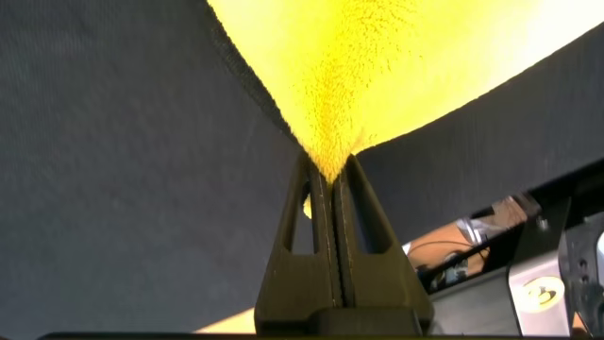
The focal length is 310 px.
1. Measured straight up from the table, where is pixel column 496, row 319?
approx. 0.032 m
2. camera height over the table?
approx. 0.192 m
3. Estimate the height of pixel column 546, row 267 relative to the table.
approx. 0.024 m
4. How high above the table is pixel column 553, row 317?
approx. 0.041 m
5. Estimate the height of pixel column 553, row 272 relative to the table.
approx. 0.027 m
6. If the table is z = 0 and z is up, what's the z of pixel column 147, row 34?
approx. 0.000 m
